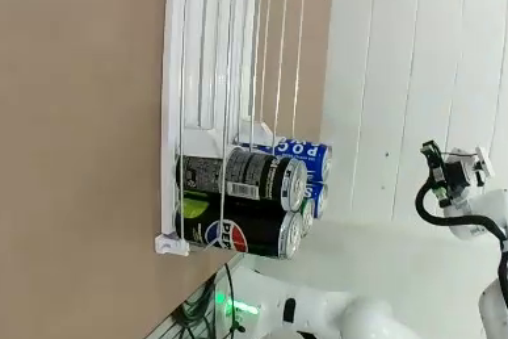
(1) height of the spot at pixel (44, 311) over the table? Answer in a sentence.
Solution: It's 0.0 centimetres up.
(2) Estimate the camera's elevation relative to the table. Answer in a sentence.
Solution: It's 27.8 centimetres up.
